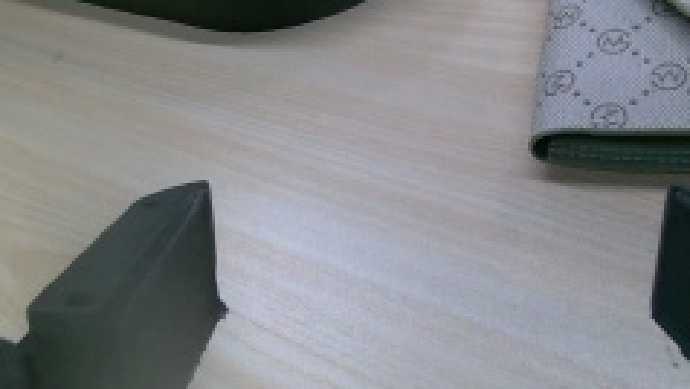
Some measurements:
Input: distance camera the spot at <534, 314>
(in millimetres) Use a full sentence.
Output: Along the camera's viewing axis, the spot at <534, 314> is 154 mm out.
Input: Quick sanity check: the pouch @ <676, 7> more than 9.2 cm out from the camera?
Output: Yes.
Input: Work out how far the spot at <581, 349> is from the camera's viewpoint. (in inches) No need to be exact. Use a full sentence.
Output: The range from the camera to the spot at <581, 349> is 6 in.
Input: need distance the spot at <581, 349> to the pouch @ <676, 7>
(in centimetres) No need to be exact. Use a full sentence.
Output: The segment joining the spot at <581, 349> and the pouch @ <676, 7> has a length of 9 cm.
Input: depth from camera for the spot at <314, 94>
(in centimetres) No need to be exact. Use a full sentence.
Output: Seen from the camera, the spot at <314, 94> lies at a depth of 22 cm.
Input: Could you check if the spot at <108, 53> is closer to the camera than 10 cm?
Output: No.
